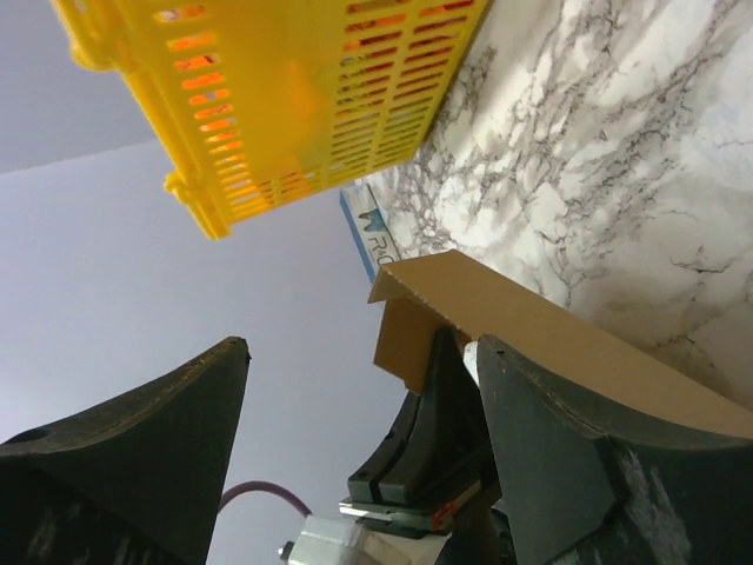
(1) Is the basket @ [275, 100] located up or down from the cardboard @ [430, 291], as seen in the picture?
Solution: up
(2) Toward which side of the frame must the cardboard @ [430, 291] be moved to get to the basket @ [275, 100]? Say left or right.
Solution: left
(3) Is it true that advancing the gripper 5in would make its fingertips overshoot the basket @ [275, 100]? True or false?
Solution: false
